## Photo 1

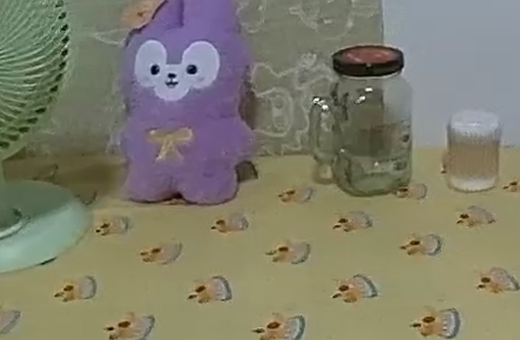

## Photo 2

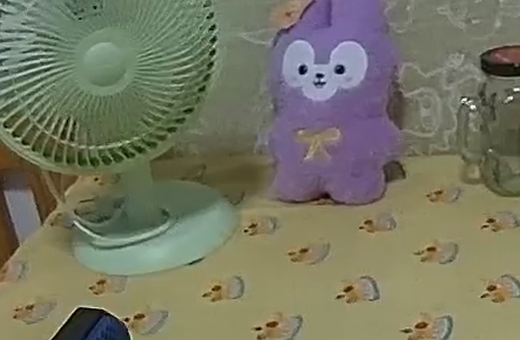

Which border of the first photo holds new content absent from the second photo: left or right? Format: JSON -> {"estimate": "right"}
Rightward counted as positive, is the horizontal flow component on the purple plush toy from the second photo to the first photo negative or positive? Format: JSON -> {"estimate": "negative"}
